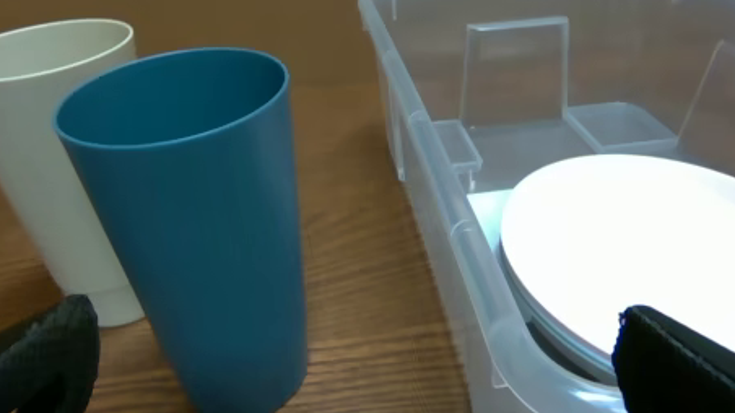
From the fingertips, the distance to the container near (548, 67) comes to 431 millimeters.
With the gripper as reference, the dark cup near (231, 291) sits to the left.
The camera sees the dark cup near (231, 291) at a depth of 211 millimeters.
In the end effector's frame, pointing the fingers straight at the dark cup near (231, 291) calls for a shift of 51 millimeters to the left and 76 millimeters down.
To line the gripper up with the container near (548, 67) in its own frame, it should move 169 millimeters to the right and 82 millimeters down.
